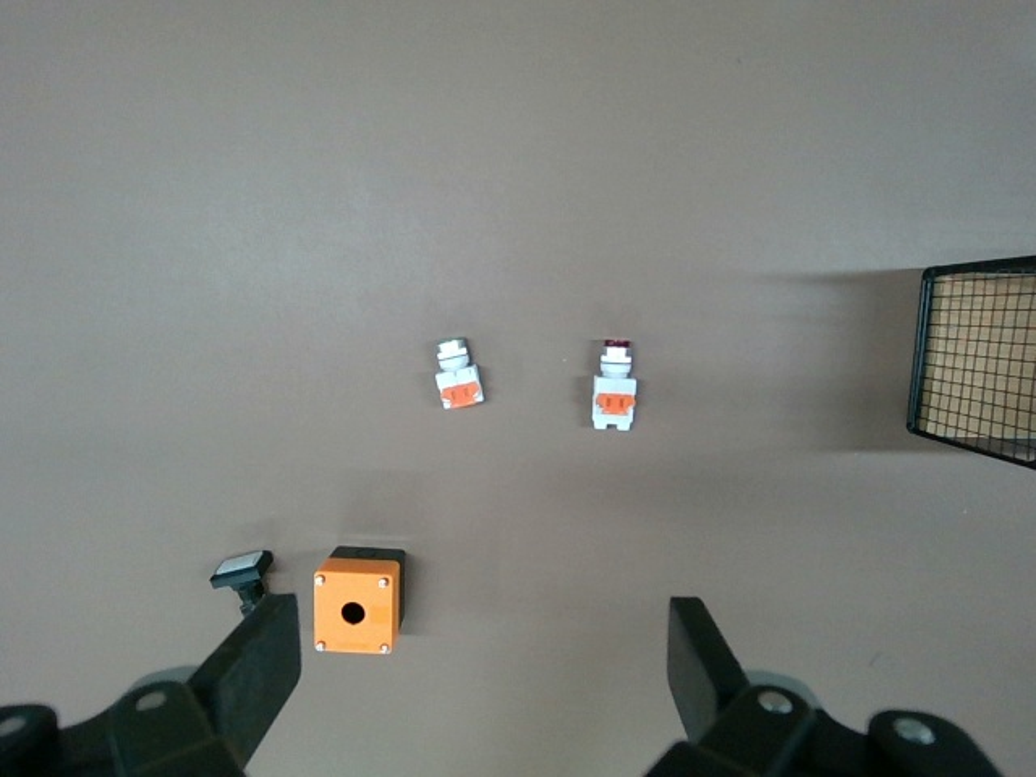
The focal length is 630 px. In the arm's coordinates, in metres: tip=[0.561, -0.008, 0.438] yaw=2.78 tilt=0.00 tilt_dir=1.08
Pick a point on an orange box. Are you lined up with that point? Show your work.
Orange box: pixel (358, 586)
Where the gripper would land: (513, 417)
Offset right in the picture ≈ -0.143 m
Offset up in the picture ≈ -0.146 m
Picture right, in the arm's axes = (cos(yaw), sin(yaw)) = (cos(2.78), sin(2.78)) = (-0.935, 0.354)
Picture up, in the arm's axes = (-sin(yaw), cos(yaw)) = (-0.354, -0.935)
Move = offset right × picture right + offset up × picture up = -0.143 × (-0.935, 0.354) + (-0.146) × (-0.354, -0.935) = (0.185, 0.086) m
Goal = tip + move = (0.561, -0.008) + (0.185, 0.086) = (0.746, 0.078) m
Distance to move = √(0.185² + 0.086²) = 0.204 m
Lined up (within 0.02 m)? 0.204 ≥ 0.02, so no
